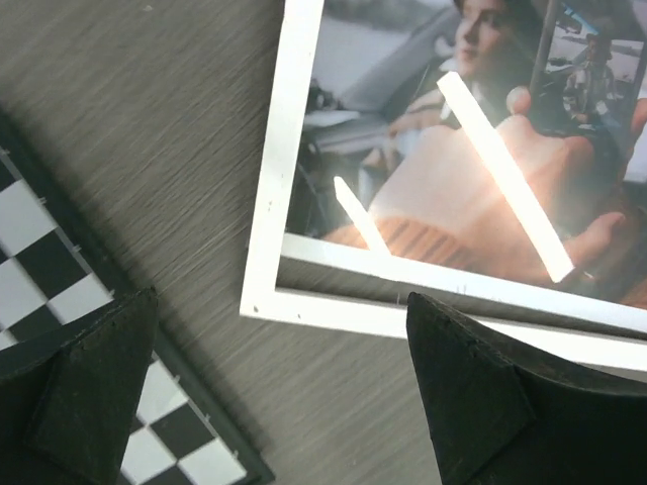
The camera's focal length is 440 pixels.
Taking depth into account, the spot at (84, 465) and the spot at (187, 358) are 22.1 cm apart.
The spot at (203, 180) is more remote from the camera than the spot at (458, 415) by 17.7 cm.
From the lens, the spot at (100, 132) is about 26.8 cm away.
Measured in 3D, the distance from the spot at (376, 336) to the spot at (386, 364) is 2.3 cm.
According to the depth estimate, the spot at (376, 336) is 31.9 cm from the camera.
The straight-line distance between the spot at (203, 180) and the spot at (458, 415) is 22.4 cm.
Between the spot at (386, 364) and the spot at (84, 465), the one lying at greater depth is the spot at (386, 364).
